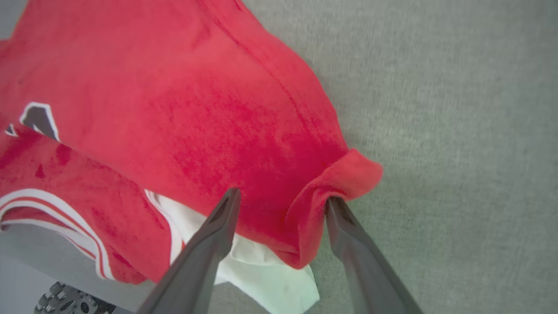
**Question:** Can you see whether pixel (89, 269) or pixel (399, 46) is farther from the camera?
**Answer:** pixel (89, 269)

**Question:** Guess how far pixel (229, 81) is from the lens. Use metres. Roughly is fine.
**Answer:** 0.14

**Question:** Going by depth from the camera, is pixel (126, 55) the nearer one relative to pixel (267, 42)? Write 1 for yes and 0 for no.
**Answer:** 0

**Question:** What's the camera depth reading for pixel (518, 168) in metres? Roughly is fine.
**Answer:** 0.12

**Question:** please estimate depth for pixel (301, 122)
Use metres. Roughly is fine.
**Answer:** 0.13

